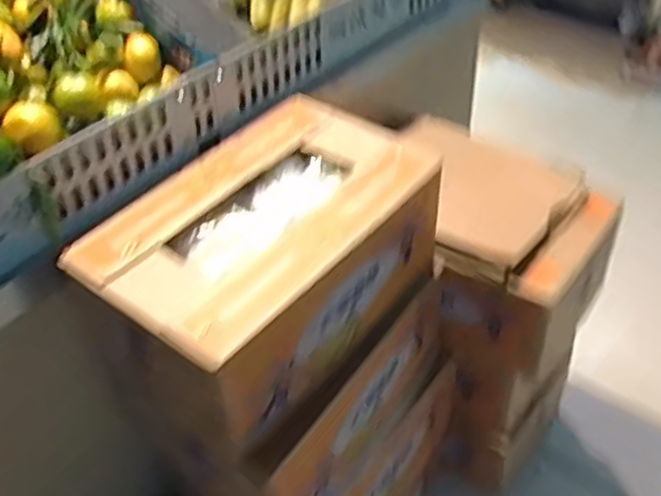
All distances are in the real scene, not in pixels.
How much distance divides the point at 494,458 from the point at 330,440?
572 millimetres

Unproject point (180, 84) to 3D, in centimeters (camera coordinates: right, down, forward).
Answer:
(-21.9, -23.9, 99.6)

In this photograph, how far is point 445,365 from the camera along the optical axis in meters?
1.30

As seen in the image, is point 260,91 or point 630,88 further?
point 630,88

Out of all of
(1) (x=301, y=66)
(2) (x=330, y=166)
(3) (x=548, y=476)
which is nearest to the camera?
(2) (x=330, y=166)

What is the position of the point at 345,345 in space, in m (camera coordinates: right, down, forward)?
(0.022, 0.144, 1.007)

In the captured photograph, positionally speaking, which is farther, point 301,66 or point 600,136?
point 600,136

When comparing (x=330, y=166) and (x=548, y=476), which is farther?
(x=548, y=476)

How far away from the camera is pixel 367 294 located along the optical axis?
102.0 cm

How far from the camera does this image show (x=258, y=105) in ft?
3.75

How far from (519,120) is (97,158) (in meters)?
2.21

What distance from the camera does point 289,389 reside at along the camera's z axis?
37.05 inches

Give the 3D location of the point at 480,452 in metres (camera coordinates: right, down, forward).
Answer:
(0.319, 0.432, 1.441)

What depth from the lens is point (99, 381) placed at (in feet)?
3.23

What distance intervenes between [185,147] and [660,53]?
85.50 inches

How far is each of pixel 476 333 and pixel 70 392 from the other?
69.0 centimetres

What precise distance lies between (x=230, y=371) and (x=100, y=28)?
22.33 inches

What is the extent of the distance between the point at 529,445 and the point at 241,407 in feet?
2.97

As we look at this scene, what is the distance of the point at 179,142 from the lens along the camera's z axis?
1.05 metres

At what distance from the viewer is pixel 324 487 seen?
41.61 inches

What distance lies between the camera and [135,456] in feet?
3.58

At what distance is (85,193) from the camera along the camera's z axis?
95.4 cm

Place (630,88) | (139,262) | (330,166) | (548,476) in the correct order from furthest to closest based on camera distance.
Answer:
(630,88)
(548,476)
(330,166)
(139,262)
